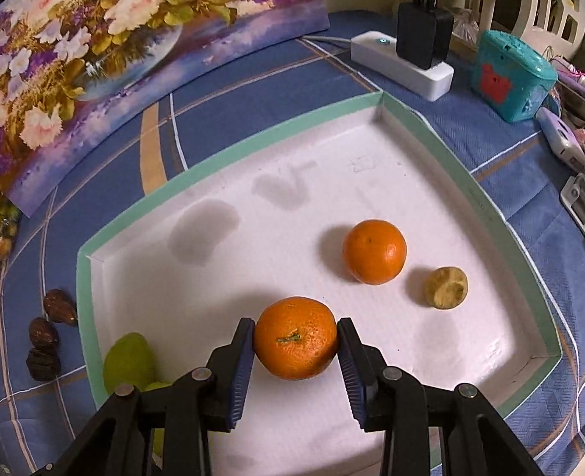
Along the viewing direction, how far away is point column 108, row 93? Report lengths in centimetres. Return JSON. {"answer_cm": 24.7}
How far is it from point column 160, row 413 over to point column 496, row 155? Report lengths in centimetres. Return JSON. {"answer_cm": 28.3}
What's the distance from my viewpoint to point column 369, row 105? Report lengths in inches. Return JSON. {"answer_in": 7.3}
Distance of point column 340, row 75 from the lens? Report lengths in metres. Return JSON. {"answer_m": 0.242}
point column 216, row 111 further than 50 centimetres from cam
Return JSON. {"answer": false}
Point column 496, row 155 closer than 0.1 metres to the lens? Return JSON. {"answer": false}
